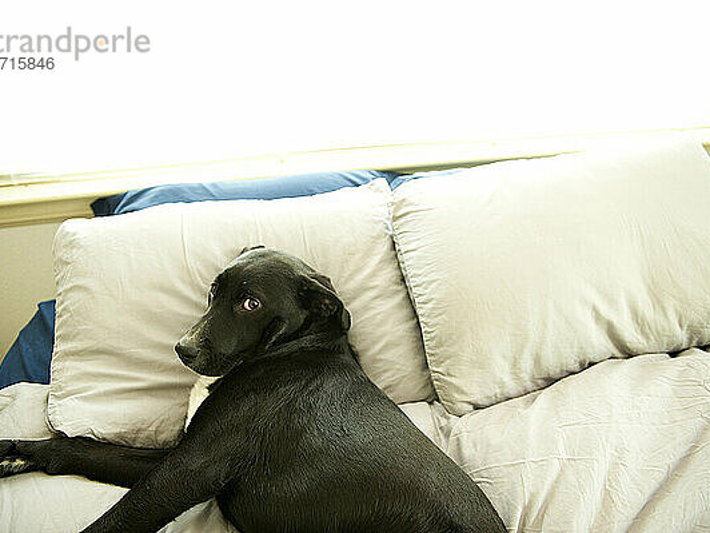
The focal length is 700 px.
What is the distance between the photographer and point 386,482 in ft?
3.75

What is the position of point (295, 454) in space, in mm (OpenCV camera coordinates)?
(-101, 320, 1191)

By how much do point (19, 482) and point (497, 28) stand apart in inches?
69.4

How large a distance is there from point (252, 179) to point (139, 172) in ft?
1.17

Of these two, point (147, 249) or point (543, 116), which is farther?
point (543, 116)

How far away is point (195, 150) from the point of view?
2.05 meters

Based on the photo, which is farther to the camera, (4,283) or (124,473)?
(4,283)

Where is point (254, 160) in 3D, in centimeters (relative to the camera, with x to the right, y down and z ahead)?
(-30, -31, 209)

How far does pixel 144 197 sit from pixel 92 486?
76 cm

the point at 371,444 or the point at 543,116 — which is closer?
the point at 371,444

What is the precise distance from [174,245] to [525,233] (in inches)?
29.9

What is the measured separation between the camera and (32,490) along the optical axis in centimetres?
125

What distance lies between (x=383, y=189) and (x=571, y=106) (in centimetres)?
90

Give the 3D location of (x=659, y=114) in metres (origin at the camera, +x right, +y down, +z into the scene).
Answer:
(1.02, -0.51, 2.34)

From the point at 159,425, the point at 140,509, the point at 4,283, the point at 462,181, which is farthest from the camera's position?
the point at 4,283

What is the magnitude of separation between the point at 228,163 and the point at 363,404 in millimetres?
1053

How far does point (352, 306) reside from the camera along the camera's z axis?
1.53 m

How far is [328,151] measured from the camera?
7.04 ft

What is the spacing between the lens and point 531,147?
2192mm

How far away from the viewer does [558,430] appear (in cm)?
132

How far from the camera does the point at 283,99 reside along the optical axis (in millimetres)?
2069

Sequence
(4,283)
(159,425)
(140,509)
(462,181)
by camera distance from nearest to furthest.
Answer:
(140,509), (159,425), (462,181), (4,283)

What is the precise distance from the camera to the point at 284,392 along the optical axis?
4.13 ft
